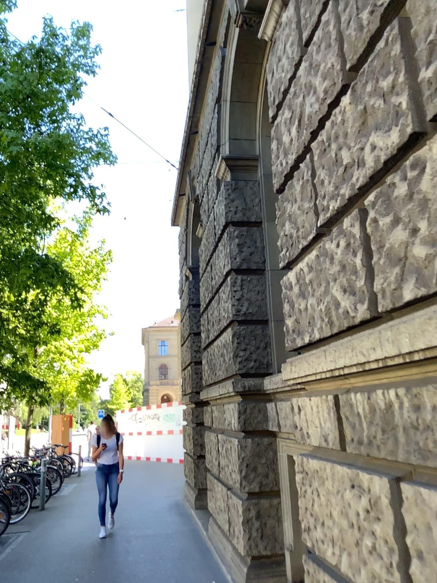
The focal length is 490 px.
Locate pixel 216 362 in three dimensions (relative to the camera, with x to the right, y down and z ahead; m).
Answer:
(-0.03, 0.72, 4.83)

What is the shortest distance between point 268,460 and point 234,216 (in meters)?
2.35

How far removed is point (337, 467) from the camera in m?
2.12

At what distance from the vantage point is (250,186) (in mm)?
4996

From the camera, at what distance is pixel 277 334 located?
450 centimetres

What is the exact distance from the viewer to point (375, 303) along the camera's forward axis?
1781 mm

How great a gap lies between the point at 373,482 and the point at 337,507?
41 centimetres

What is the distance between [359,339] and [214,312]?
3.12 metres

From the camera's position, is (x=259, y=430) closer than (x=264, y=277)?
Yes

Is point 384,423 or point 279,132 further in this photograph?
point 279,132

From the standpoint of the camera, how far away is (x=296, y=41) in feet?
8.67

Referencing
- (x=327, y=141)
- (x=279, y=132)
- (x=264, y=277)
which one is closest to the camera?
(x=327, y=141)

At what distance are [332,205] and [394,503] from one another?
1229 millimetres

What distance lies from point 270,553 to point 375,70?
13.0 feet

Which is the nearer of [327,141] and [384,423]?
[384,423]

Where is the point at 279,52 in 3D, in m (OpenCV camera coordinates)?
(0.37, -1.45, 2.96)

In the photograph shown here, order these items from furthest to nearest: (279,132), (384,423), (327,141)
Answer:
(279,132)
(327,141)
(384,423)

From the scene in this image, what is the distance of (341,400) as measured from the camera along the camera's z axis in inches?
82.3

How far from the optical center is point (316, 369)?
7.70ft

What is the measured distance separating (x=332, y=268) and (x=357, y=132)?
59cm

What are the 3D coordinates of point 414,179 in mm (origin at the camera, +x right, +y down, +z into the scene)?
(613, -346, 1524)

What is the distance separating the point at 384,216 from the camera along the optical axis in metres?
1.71

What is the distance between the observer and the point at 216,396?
15.8 ft
